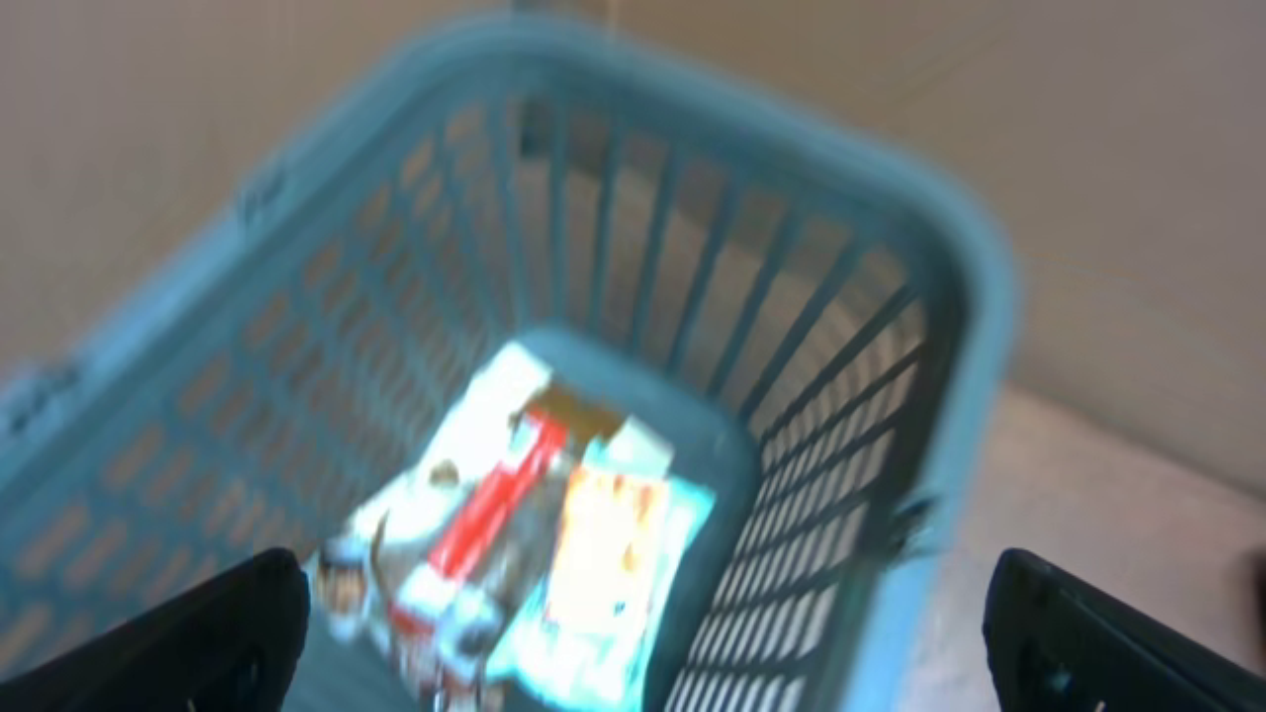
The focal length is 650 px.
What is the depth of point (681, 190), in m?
0.355
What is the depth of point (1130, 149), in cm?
38.2
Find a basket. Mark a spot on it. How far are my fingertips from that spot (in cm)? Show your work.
Where the fingertips would meet: at (629, 585), depth ≈ 9.5 cm
Basket: at (556, 196), depth ≈ 40.1 cm
Forward = object depth - fingertip depth = 40.1 - 9.5 = 30.6 cm
Right of the fingertips ≈ -4.8 cm
Down from the fingertips ≈ -13.4 cm
Total distance = √(forward² + right² + down²) = √(30.6² + (-4.8)² + (-13.4)²) = 33.7 cm
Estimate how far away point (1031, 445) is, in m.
0.548
